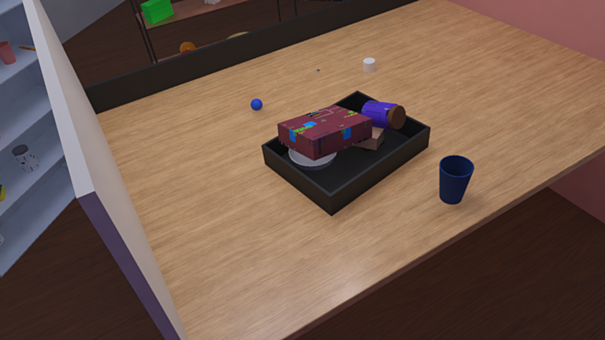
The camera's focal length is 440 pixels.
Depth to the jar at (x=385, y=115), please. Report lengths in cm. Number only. 125.5
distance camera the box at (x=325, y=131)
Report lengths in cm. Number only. 117.5
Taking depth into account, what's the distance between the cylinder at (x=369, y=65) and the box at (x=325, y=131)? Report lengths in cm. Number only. 59.8
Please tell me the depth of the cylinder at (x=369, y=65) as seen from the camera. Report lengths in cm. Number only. 165.8
